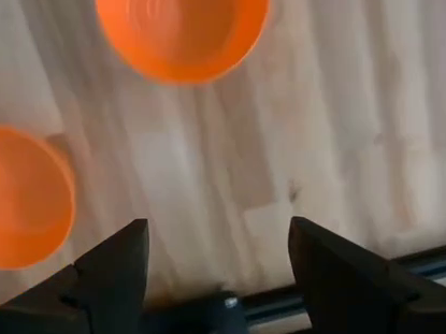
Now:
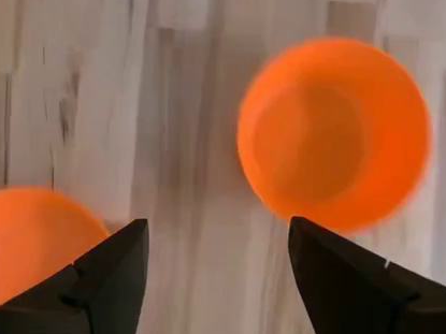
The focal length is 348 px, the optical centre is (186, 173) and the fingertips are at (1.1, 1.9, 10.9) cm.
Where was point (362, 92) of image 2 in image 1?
out of view
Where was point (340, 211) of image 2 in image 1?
[227, 54]
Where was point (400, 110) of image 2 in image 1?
out of view
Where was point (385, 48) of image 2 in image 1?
out of view
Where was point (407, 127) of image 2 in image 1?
out of view
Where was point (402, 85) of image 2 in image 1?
out of view
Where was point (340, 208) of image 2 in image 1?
[227, 52]
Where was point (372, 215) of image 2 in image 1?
[246, 47]
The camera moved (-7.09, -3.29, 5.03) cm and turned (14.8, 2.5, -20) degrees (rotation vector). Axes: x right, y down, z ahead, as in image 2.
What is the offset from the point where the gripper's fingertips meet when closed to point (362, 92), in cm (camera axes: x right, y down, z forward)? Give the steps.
Same point in image 1: out of view, so can't triangulate
Depth ~ 23.8 cm
Right of the camera = (x - centre x) * depth / focal length = (362 - 186) * 23.8 / 348 = 12.0 cm
Down from the camera = (y - centre y) * depth / focal length = (92 - 173) * 23.8 / 348 = -5.5 cm
Offset = (right, down, depth) - fingertips = (12.0, -5.5, 23.8) - (1.1, 1.9, 10.9) = (10.9, -7.4, 12.9) cm
Between the fingers? no
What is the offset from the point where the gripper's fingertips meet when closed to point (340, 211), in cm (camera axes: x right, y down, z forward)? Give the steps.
Same point in image 1: (227, 54)
Lens distortion: small
Corrected for the turn = (227, 54) rotated by (-14.8, -2.5, 20) degrees = (231, 164)
Parallax in x = 231 - 340 = -109 px
Pixels from centre = 231 - 186 = 45 px
Depth = (focal length * move right - pixels from centre * move ahead) / parallax = (348 * (-7.09) - 45 * 5.03) / (-109) = (-2467.32 - 226.35) / (-109) = -2693.67 / (-109) = 24.7 cm
Right of the camera = (x - centre x) * depth / focal length = (340 - 186) * 24.7 / 348 = 10.9 cm
Down from the camera = (y - centre y) * depth / focal length = (211 - 173) * 24.7 / 348 = 2.7 cm
Offset = (right, down, depth) - fingertips = (10.9, 2.7, 24.7) - (1.1, 1.9, 10.9) = (9.8, 0.8, 13.8) cm
Between the fingers? no
